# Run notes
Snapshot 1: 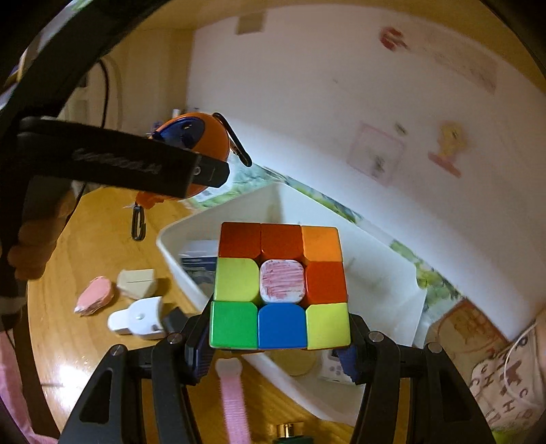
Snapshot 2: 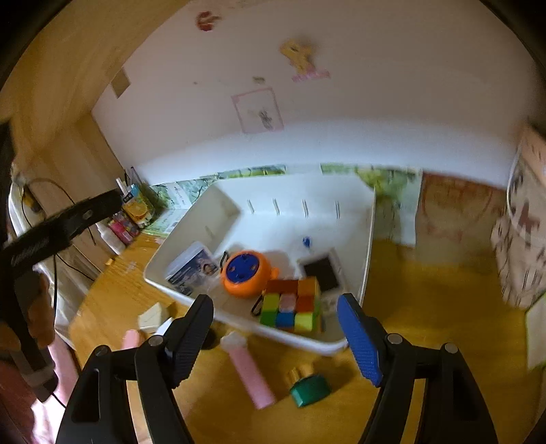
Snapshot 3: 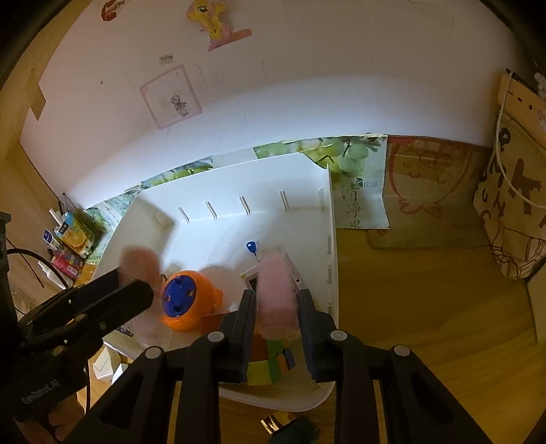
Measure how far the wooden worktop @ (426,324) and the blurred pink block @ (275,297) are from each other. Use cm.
16.5 cm
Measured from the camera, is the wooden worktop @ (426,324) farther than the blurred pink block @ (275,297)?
Yes
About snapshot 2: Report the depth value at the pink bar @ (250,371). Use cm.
21.1 cm
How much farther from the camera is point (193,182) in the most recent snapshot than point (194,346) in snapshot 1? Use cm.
21.0 cm
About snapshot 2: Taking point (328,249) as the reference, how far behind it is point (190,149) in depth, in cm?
5.8 cm
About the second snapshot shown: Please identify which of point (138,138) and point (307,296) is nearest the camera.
Point (307,296)
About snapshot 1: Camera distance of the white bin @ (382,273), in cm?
30.9 cm
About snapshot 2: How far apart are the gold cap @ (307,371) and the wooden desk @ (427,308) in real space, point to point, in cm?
17.0 cm
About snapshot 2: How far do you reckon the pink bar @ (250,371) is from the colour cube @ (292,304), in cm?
10.1 cm
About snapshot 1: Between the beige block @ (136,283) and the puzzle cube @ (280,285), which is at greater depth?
The beige block
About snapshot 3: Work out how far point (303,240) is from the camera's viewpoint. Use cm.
26.0 cm
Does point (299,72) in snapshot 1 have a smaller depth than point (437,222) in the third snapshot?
No
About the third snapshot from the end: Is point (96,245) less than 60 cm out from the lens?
Yes
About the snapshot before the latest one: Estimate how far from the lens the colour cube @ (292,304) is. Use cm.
20.0 cm
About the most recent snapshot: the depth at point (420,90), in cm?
13.5 cm
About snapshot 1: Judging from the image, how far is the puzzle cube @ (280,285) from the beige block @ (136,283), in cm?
25.8 cm
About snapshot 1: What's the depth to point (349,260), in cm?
34.3 cm
